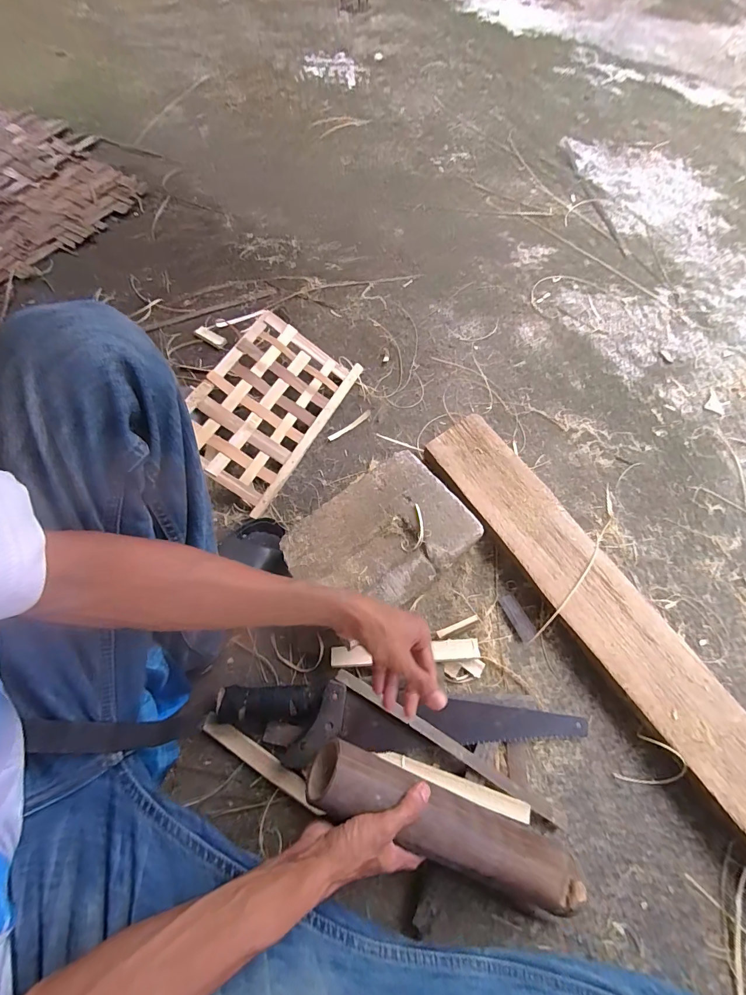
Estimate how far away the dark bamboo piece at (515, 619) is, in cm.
65.8
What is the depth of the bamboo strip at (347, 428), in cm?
80.4
